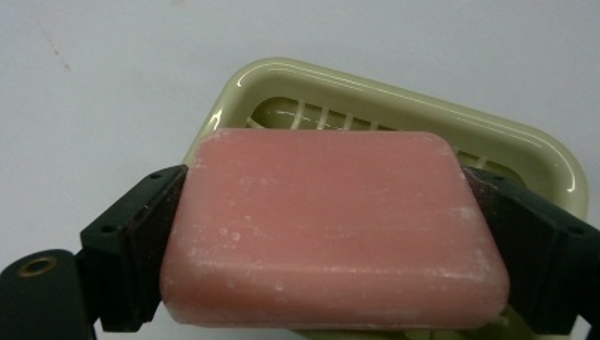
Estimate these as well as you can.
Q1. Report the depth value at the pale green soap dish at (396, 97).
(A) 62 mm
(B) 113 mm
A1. (B) 113 mm

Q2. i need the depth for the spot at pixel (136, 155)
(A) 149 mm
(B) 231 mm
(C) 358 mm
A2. (A) 149 mm

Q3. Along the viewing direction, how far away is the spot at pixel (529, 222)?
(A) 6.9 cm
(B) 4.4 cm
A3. (A) 6.9 cm

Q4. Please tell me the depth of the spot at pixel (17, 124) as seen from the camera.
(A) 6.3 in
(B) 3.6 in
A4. (A) 6.3 in

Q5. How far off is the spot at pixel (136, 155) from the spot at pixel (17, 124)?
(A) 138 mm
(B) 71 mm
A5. (B) 71 mm

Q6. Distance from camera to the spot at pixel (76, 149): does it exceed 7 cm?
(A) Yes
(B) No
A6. (A) Yes

